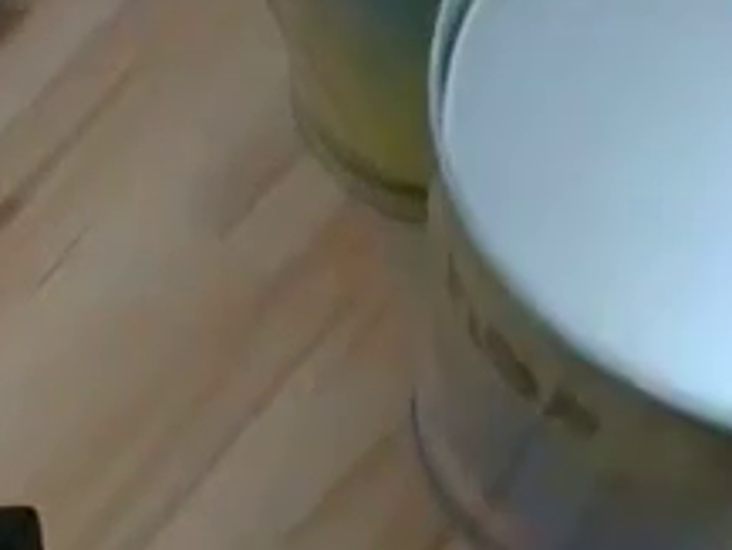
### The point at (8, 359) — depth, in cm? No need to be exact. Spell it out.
thirty-five centimetres

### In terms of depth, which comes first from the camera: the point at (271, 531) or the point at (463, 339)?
the point at (463, 339)

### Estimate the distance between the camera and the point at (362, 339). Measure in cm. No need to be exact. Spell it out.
thirty-five centimetres

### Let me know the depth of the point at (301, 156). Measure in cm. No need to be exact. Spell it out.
thirty-eight centimetres

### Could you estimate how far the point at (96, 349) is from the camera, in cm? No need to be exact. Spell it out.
thirty-five centimetres

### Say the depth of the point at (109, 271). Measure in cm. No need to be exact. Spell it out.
thirty-six centimetres

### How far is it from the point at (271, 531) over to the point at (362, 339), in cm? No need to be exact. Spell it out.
seven centimetres

